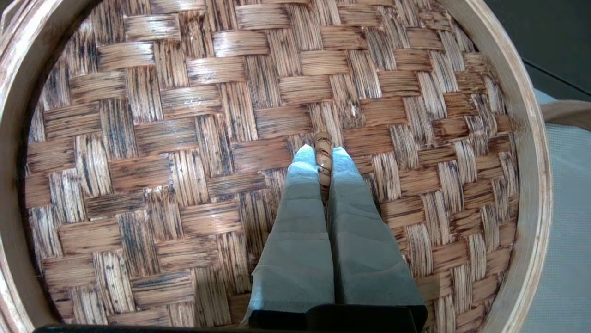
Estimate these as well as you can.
Pixel (563, 234) sits 27.4 cm from the camera.
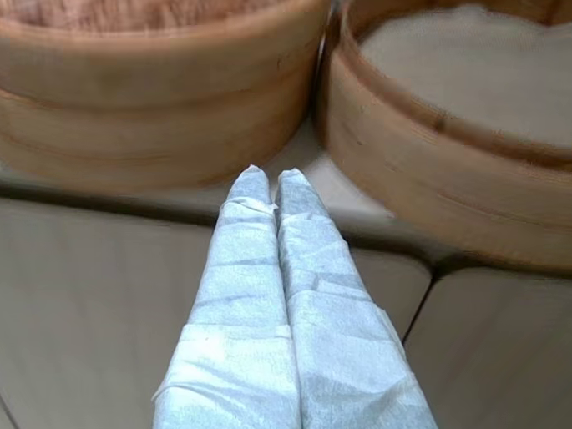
Pixel (347, 213) sits 35.9 cm from the camera.
